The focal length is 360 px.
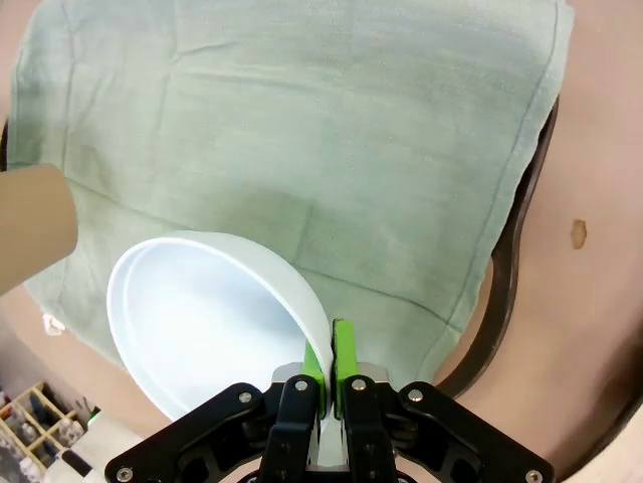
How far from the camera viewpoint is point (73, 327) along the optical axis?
0.279 meters

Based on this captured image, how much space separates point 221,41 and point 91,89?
124 millimetres

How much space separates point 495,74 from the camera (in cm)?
14.2

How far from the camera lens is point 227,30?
7.06 inches

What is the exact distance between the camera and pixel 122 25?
197 millimetres

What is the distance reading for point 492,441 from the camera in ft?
0.264

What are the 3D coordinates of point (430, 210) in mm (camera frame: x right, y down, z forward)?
(52, -19, 178)

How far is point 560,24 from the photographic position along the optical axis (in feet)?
0.400

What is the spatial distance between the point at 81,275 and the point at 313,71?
272 millimetres

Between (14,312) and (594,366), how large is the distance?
654 mm

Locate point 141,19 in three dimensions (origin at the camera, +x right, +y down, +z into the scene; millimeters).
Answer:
(-125, -154, 190)

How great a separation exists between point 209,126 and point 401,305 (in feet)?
0.496

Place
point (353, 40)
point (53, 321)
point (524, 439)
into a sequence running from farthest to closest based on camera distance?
point (53, 321)
point (524, 439)
point (353, 40)

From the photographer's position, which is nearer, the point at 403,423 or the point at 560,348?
the point at 403,423

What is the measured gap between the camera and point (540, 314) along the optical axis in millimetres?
179

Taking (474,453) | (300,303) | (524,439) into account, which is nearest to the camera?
(474,453)

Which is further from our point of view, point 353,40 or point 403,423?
point 353,40

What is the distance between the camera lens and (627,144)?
13.7cm

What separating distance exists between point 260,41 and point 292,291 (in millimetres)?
139

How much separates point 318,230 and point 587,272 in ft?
0.498

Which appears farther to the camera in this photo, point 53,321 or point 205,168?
point 53,321

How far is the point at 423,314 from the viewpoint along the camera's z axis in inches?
7.70

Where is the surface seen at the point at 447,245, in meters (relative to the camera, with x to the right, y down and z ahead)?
(0.062, -0.002, 0.181)
